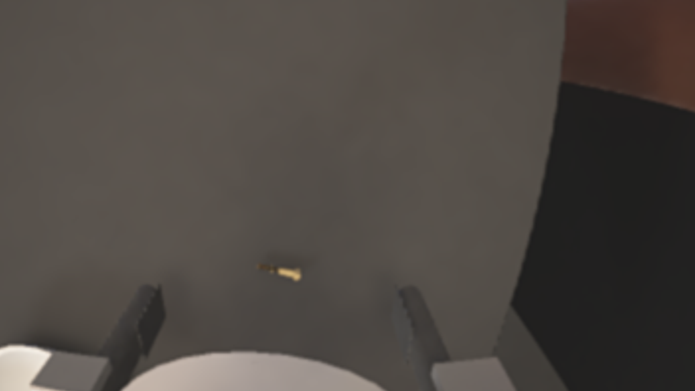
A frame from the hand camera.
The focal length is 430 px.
To face the spot at pixel 251,79 head-on, the arm should shift in its camera frame up.
The bolt seen at 281,271 is located 3.5 cm from the end effector's fingertips.
The gripper's remaining advance to be level with the spot at pixel 251,79 is 3.8 cm.
From the hand's current position, the spot at pixel 251,79 is to the left.
